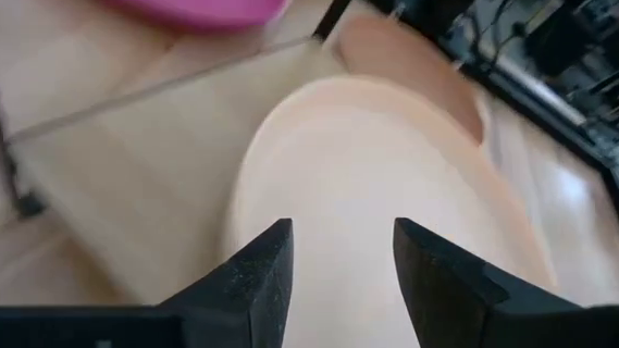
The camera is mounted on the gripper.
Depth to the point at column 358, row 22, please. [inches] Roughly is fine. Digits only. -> 15
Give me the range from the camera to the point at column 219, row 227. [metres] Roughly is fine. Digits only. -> 0.14
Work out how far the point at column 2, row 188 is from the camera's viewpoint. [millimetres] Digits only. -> 151
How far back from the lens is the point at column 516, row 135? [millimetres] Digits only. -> 460
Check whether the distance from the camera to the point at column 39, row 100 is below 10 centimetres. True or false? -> False.
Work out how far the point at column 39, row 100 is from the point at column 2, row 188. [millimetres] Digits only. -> 52
